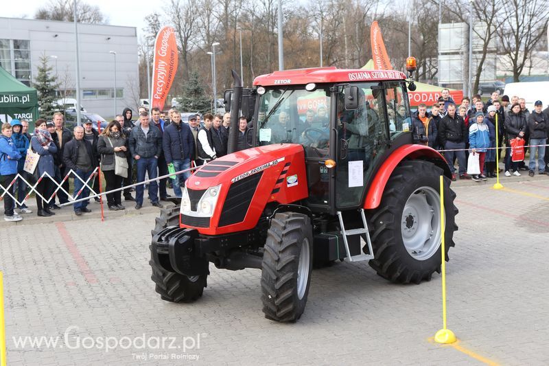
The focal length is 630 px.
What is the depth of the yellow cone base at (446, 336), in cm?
579.3
